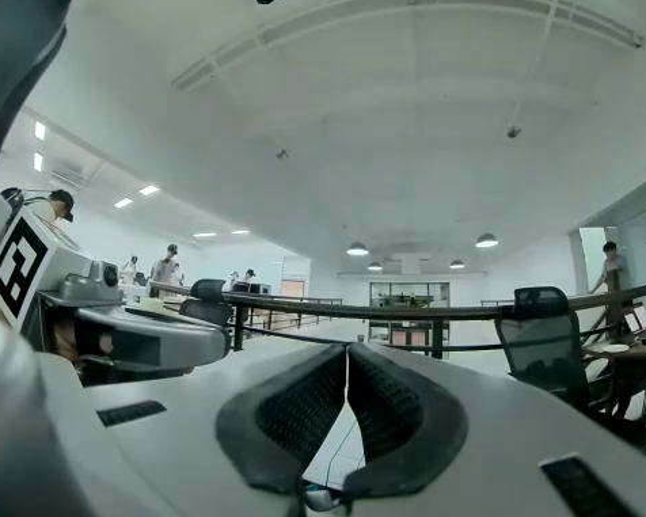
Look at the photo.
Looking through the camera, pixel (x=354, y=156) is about 342.2 cm away.
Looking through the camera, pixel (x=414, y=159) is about 322.7 cm away.
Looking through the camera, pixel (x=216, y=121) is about 250.4 cm away.
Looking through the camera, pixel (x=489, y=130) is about 219.0 cm away.
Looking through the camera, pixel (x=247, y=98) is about 236.5 cm away.
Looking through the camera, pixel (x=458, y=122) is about 224.3 cm away.
